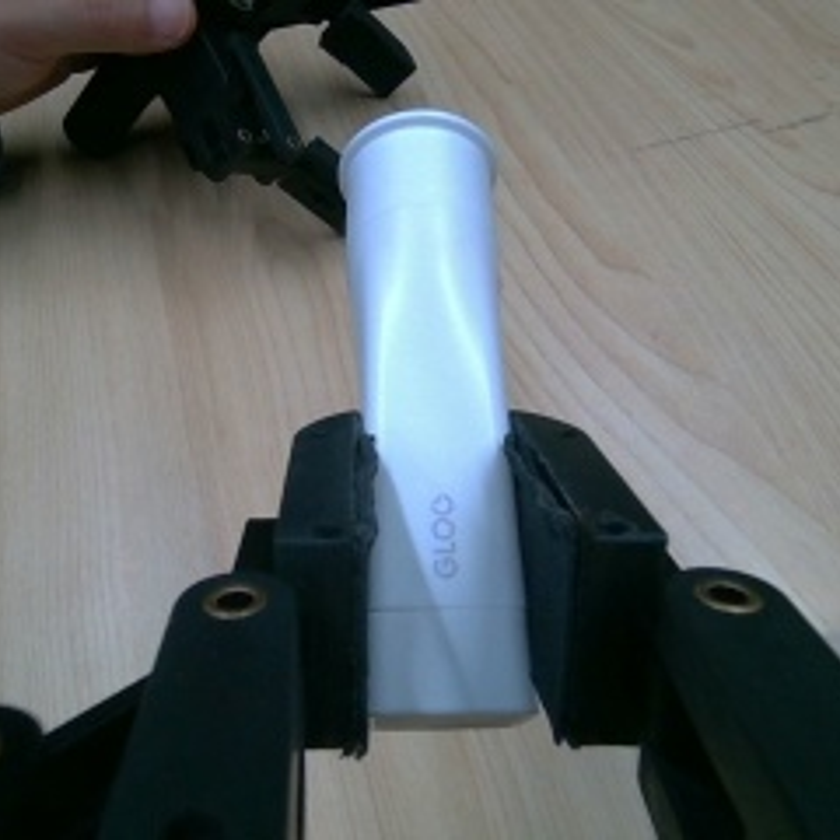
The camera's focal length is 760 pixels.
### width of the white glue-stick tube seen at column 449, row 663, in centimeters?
about 1.6 centimeters

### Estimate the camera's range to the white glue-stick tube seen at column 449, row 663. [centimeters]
about 7.9 centimeters

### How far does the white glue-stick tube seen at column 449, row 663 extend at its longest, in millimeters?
about 73 millimeters

